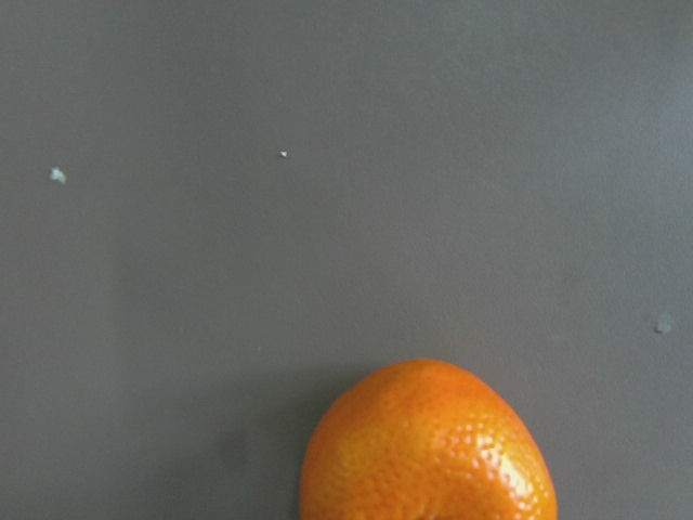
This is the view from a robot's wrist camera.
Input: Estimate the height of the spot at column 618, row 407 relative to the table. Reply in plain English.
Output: Its height is 0.0 centimetres.
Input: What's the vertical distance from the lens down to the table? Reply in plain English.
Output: The camera is at 17.9 centimetres.
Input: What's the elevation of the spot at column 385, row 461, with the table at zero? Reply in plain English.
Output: It's 5.4 centimetres up.
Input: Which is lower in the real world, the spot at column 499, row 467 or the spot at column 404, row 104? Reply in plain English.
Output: The spot at column 404, row 104 is lower.
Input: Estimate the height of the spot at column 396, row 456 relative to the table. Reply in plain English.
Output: It's 5.4 centimetres up.
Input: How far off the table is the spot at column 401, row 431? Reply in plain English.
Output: It's 5.2 centimetres up.
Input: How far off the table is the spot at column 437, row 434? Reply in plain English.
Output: It's 5.3 centimetres up.
